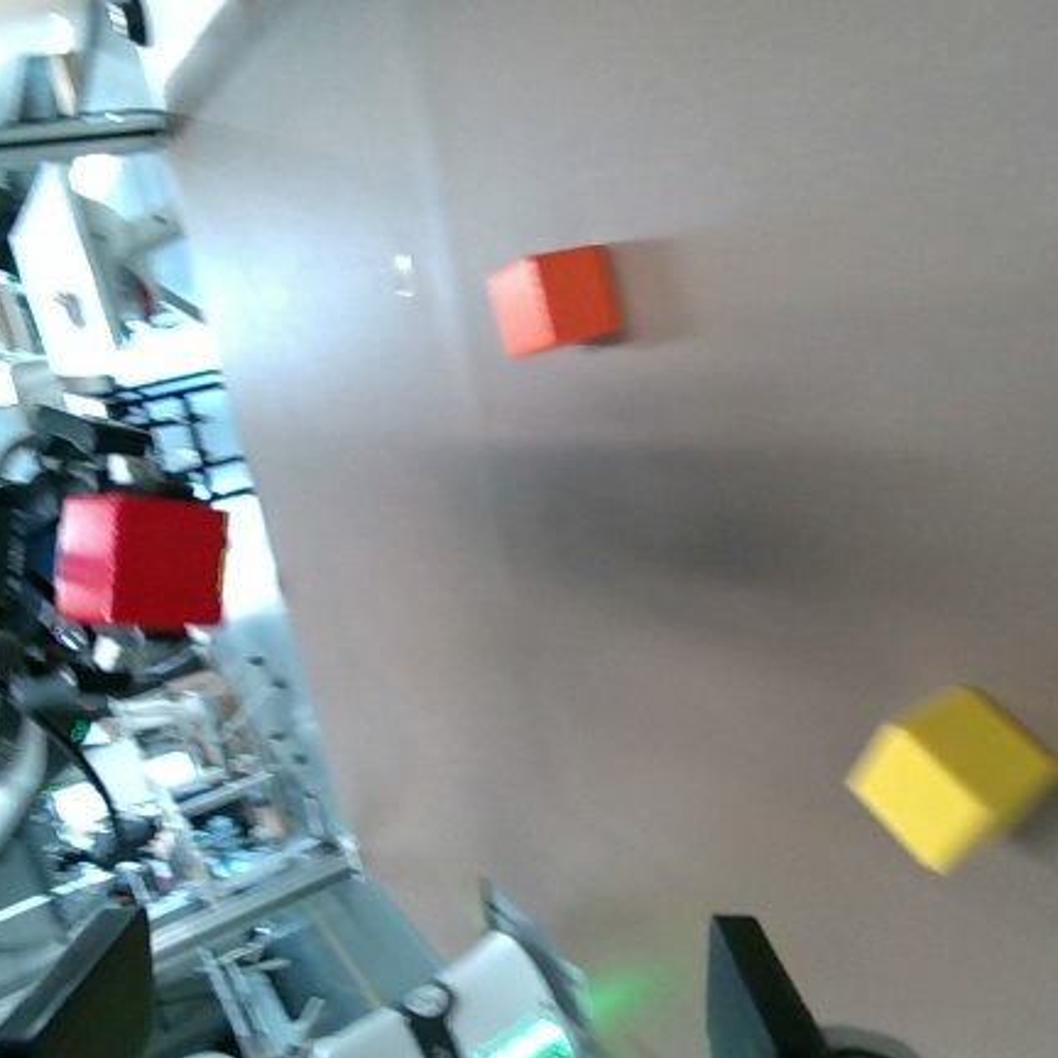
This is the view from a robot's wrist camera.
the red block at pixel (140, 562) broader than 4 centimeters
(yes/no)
Yes

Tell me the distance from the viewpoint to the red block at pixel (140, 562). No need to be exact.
32 centimeters

